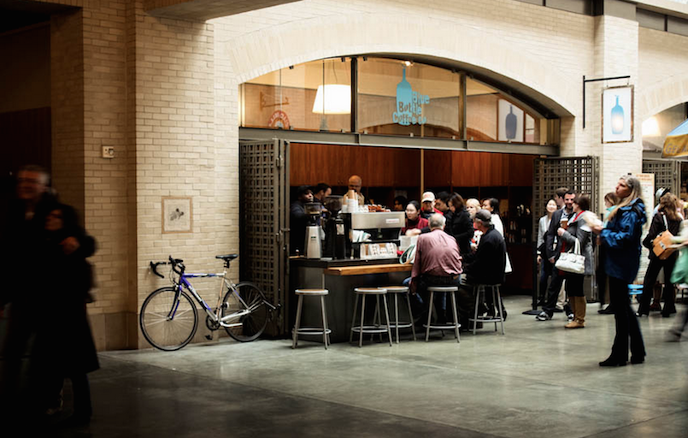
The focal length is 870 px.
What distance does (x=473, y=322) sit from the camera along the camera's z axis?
1223cm

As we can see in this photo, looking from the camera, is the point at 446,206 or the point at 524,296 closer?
the point at 446,206

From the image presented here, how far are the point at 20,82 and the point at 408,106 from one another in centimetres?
590

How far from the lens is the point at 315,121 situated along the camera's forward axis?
12.8 meters

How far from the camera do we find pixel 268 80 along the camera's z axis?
1220cm

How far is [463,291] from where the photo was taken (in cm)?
1210

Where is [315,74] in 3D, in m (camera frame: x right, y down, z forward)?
(-0.41, -2.11, 12.73)

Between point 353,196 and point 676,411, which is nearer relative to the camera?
point 676,411

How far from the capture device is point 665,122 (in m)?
19.4

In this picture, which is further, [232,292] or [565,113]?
[565,113]

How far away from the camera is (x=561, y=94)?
16250mm

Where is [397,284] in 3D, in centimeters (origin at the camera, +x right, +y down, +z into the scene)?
(72, 88, 1170)

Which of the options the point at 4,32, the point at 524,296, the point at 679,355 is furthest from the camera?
the point at 524,296

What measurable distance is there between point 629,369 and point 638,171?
9.06m

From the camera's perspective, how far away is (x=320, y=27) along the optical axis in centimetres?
1253

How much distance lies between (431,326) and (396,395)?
11.0 feet

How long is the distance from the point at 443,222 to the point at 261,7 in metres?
3.54

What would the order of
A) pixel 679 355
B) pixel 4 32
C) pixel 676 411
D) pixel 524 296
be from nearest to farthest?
1. pixel 676 411
2. pixel 679 355
3. pixel 4 32
4. pixel 524 296

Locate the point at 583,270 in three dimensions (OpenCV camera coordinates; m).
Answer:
(3.23, 0.70, 11.76)

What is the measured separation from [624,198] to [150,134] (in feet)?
18.5

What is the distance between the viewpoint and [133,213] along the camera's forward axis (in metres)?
10.6

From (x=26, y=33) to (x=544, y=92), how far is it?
8972 millimetres

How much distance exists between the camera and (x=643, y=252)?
16406 millimetres
